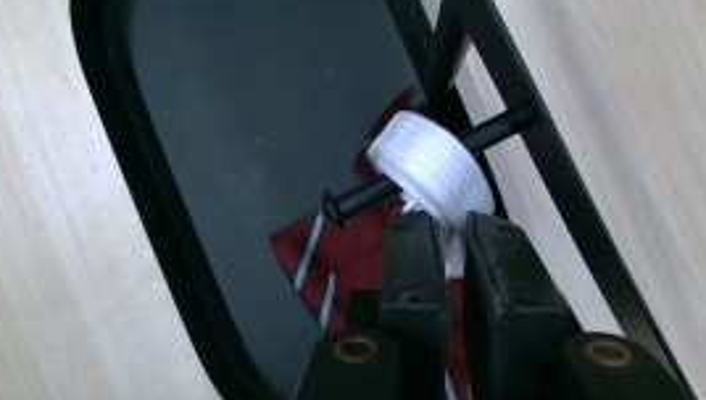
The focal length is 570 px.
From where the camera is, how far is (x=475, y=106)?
284 mm

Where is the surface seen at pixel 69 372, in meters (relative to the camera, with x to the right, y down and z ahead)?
(-0.141, 0.087, 0.292)

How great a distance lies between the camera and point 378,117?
11.14 inches

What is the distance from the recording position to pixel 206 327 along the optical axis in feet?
0.948

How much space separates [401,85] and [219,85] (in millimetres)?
90

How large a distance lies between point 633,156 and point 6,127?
1.034ft

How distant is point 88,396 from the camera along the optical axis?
0.955 ft

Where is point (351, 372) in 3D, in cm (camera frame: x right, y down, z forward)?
(0.0, 2.0, 6.6)

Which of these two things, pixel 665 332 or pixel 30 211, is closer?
pixel 665 332

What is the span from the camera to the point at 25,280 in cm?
29.5

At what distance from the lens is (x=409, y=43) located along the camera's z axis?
0.281 m

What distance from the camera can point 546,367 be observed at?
0.073 metres

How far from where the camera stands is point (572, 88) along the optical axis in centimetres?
28.2

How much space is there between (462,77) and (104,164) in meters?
0.184

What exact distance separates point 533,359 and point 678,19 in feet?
0.900

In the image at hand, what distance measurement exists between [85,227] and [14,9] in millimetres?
116

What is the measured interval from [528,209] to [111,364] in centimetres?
22.3

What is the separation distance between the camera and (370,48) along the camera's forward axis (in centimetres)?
28.4

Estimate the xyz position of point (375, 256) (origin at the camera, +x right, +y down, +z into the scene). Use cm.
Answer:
(1.1, 2.8, 27.7)
